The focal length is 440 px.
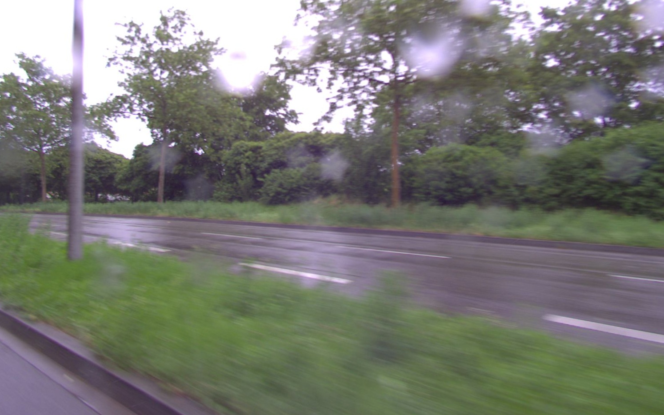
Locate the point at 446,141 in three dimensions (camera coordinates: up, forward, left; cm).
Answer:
(389, 2697, -690)

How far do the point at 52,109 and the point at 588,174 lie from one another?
36871 millimetres

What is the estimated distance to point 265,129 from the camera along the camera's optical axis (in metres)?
42.3

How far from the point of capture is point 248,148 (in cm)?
3418

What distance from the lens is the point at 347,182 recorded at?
24840 mm

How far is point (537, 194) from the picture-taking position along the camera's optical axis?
61.9 ft

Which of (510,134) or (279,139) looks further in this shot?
(279,139)

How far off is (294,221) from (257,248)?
19.2ft

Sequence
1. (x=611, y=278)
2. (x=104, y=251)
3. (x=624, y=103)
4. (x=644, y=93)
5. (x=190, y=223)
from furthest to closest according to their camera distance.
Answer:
(x=644, y=93) → (x=624, y=103) → (x=190, y=223) → (x=611, y=278) → (x=104, y=251)

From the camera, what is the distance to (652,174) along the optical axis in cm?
1690

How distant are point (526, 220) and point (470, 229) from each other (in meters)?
1.49

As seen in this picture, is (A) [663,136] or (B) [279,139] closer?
(A) [663,136]

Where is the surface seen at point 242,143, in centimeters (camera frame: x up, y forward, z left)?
(492, 3443, 701)

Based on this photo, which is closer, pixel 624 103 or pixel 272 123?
pixel 624 103

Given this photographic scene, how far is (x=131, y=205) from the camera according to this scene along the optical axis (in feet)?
151

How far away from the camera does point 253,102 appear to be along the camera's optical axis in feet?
131

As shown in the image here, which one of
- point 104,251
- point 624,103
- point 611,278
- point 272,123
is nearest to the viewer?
point 104,251

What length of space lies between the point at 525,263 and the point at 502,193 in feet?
27.9

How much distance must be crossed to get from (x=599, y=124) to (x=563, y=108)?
707 cm

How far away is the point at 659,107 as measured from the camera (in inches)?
880

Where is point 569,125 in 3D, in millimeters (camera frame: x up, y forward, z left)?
(4987, 27959, -14758)

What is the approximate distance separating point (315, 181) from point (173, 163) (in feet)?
58.0

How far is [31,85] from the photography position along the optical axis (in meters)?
34.6
